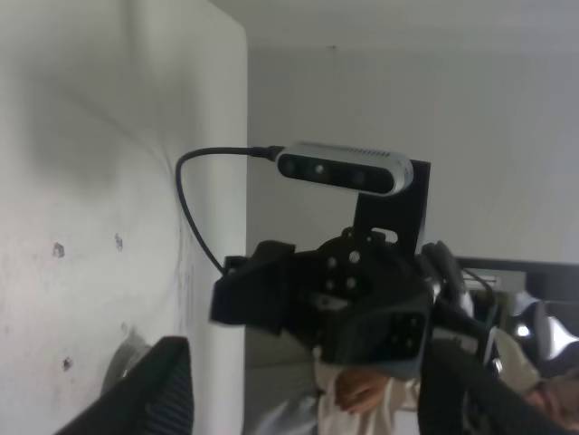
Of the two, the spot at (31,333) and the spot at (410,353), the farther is the spot at (31,333).
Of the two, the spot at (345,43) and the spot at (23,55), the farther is the spot at (345,43).
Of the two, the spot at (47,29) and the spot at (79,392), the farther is the spot at (79,392).
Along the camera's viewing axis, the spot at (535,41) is 105.6 cm out.
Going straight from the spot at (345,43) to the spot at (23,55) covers 91.6 cm.
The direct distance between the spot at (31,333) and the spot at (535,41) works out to 104.5 cm.
